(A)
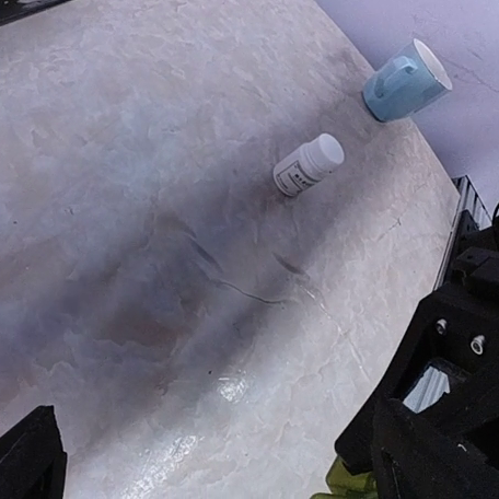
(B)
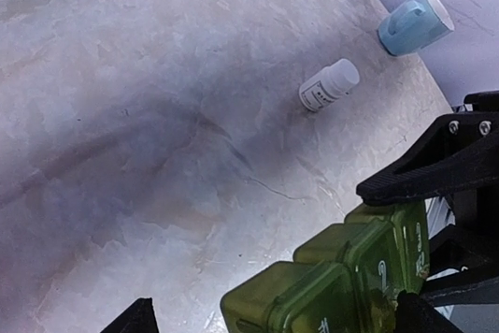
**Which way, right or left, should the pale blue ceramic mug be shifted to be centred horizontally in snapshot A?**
left

